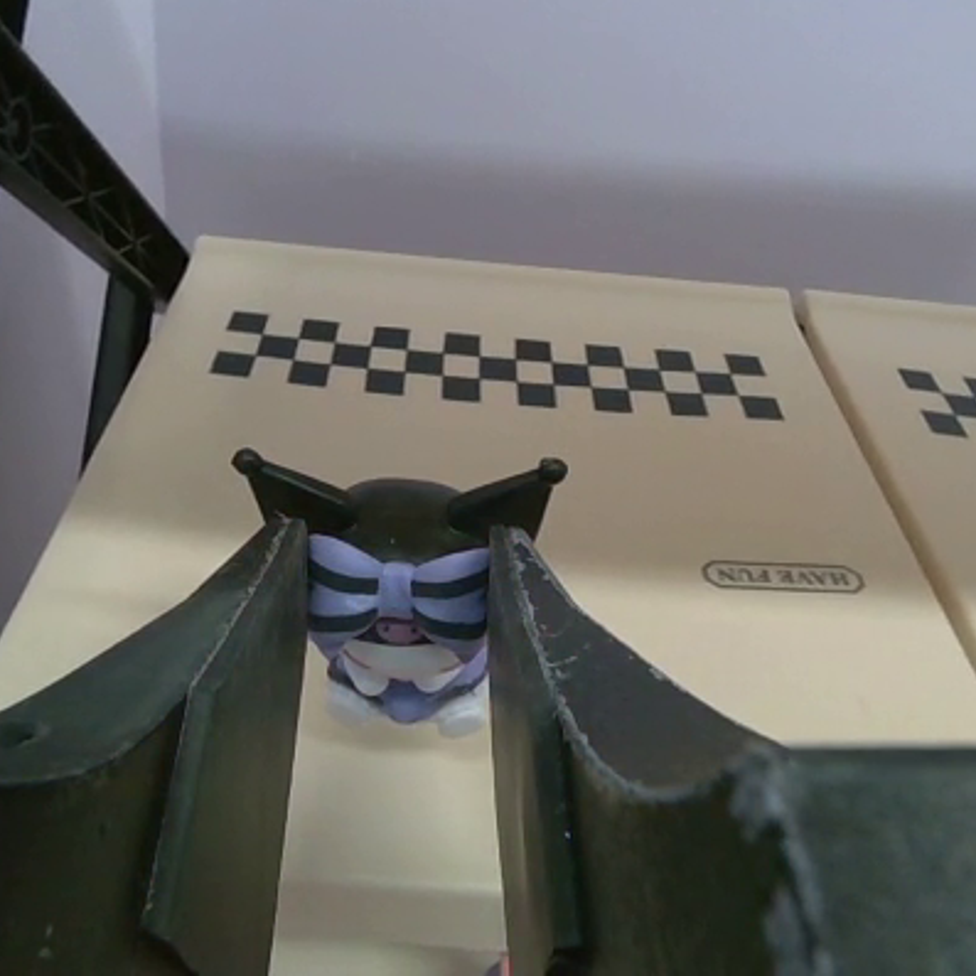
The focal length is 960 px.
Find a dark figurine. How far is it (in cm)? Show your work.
Position in the image: (399, 547)
Edge pixels: (392, 719), (400, 481)
Apparent span = sqrt((400 - 392)**2 + (719 - 481)**2) = 238 px
Real span ~ 4.0 cm
Distance = focal length * real span / apparent span = 960 * 4.0 / 238 = 16.1 cm
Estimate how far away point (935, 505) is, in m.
0.280
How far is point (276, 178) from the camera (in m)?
0.495
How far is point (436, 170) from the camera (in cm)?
48.9
